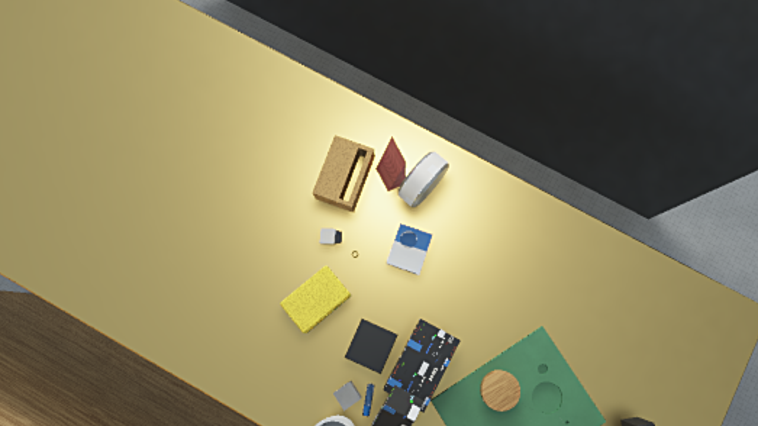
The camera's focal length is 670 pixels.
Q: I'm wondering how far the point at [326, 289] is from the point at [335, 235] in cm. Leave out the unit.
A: 8.3
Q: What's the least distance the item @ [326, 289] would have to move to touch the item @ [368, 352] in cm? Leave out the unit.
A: 3.6
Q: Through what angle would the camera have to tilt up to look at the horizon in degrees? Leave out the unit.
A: 80
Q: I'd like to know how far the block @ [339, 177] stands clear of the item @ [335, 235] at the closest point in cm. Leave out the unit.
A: 3.4
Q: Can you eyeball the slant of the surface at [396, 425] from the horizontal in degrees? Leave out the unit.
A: 58
